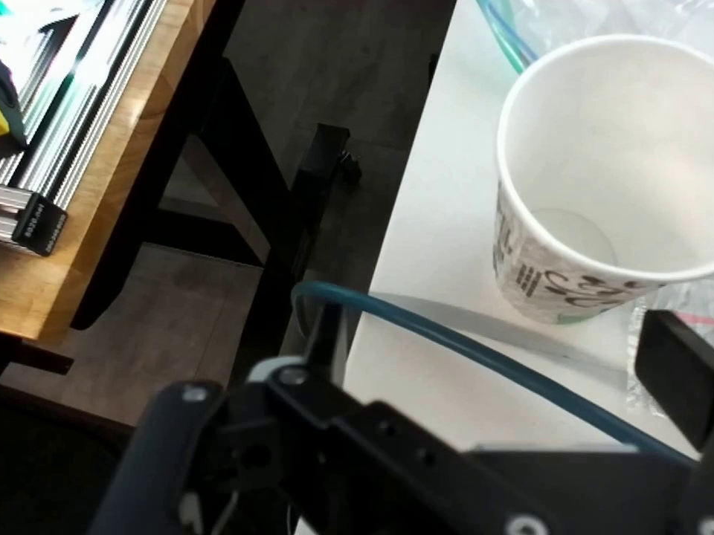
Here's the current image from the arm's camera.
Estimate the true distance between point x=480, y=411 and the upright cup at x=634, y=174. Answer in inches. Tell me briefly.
roughly 5.0 inches
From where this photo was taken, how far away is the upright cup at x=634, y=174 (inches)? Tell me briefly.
Maybe 9.0 inches.
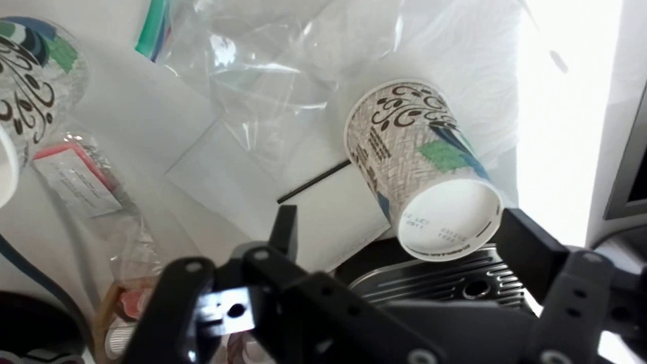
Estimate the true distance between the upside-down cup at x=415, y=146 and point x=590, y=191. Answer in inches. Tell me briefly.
roughly 9.3 inches
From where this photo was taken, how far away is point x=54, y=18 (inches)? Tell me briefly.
Maybe 9.6 inches.
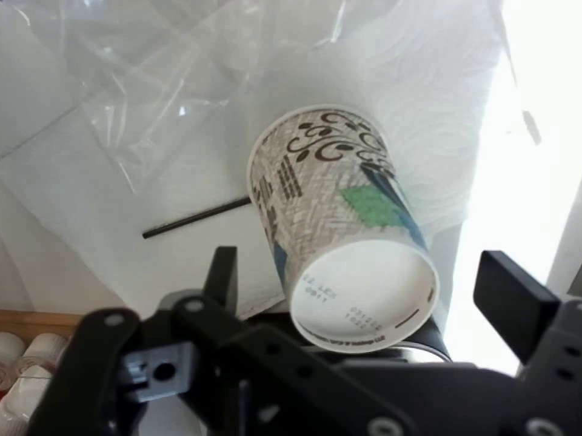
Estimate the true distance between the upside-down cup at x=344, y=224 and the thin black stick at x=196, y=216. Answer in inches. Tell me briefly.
roughly 5.3 inches
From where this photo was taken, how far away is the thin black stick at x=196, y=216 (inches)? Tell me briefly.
Maybe 11.3 inches.
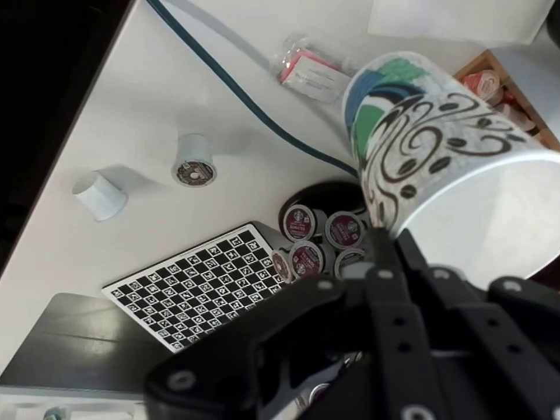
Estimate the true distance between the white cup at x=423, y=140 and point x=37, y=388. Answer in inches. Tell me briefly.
roughly 49.8 inches
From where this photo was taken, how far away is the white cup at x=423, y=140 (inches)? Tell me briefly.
Maybe 6.3 inches.
